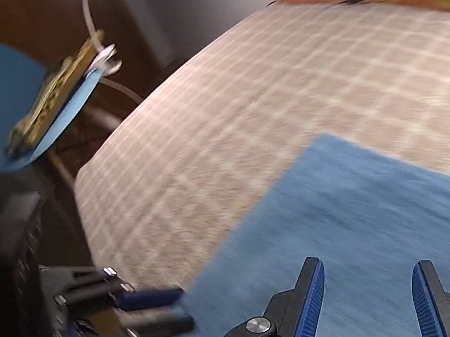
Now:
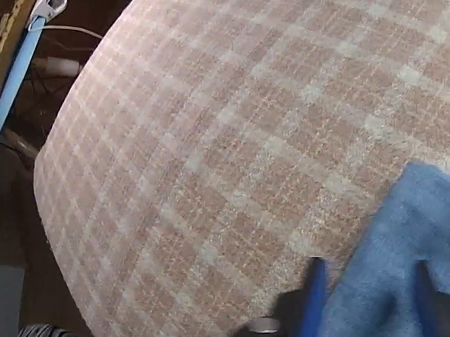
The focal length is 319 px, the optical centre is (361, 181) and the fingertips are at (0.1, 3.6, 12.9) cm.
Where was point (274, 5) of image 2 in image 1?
[267, 74]
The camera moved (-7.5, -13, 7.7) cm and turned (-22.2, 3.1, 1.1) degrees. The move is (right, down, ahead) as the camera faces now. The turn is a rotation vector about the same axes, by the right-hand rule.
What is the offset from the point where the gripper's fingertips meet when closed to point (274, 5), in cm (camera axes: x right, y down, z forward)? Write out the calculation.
Same point in image 1: (267, 74)
Lens distortion: too large to triangulate
Depth ~ 21.9 cm
Right of the camera ~ -7.0 cm
Down from the camera ~ -14.1 cm
Offset = (right, down, depth) - fingertips = (-7.0, -14.1, 21.9) - (0.1, 3.6, 12.9) = (-7.1, -17.7, 9.0) cm
Would the fingertips close on that exact spot? no
